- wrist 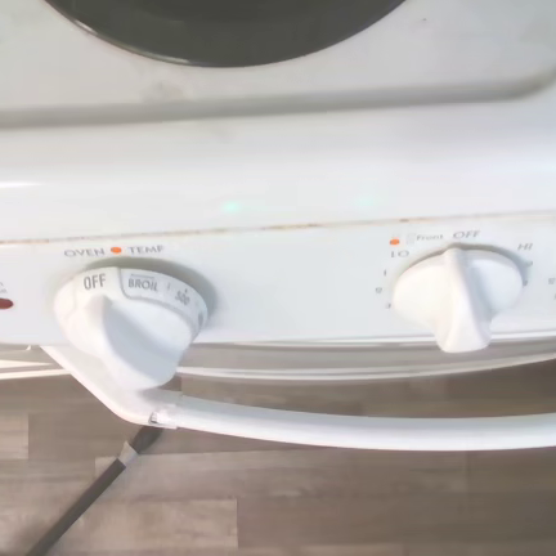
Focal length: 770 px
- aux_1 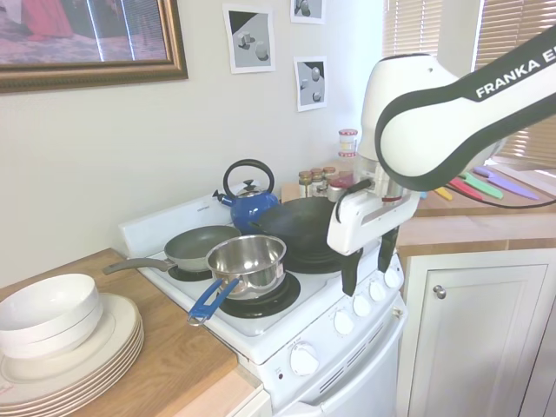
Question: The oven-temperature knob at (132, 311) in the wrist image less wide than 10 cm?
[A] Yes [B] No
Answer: [A] Yes

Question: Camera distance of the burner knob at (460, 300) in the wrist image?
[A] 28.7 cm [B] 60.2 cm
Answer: [A] 28.7 cm

